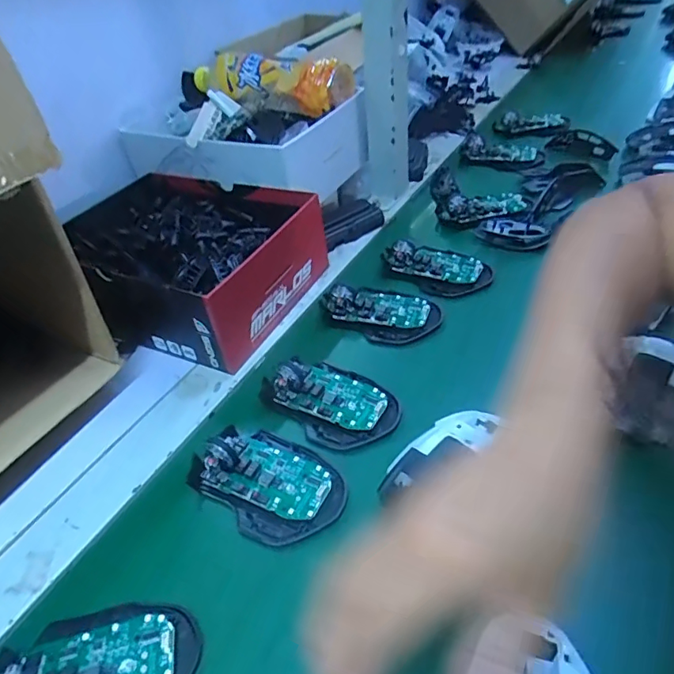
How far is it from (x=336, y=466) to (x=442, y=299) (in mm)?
213

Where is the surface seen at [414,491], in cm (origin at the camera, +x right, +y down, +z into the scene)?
(5.1, 10.1, 33.5)

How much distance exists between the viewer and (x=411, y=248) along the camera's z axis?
1.780ft

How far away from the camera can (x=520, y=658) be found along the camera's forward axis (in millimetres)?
249

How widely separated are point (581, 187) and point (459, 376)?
13.06 inches

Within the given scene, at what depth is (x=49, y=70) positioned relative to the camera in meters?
0.611

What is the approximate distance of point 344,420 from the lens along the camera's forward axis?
1.315ft

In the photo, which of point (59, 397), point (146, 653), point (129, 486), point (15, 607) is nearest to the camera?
point (146, 653)

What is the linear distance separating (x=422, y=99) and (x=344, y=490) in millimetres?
750

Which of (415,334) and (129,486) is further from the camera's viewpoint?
(415,334)

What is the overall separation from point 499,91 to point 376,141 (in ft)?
1.873

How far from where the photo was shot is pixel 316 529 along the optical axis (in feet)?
1.117

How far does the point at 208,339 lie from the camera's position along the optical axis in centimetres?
44.9

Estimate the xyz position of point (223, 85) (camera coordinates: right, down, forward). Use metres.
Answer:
(-0.139, -0.307, 0.625)

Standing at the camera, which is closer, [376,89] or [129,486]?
[129,486]

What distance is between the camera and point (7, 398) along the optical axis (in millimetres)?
431

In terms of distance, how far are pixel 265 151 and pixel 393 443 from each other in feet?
1.066

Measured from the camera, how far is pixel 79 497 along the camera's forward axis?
383 mm

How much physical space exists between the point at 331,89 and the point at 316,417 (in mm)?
397

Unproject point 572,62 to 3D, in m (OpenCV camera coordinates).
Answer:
(0.457, -0.534, 0.993)

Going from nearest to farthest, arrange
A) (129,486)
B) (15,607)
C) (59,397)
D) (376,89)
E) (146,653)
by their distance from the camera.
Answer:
(146,653) → (15,607) → (129,486) → (59,397) → (376,89)

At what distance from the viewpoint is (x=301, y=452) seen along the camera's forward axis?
15.38 inches

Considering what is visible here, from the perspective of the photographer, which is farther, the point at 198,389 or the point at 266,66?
the point at 266,66
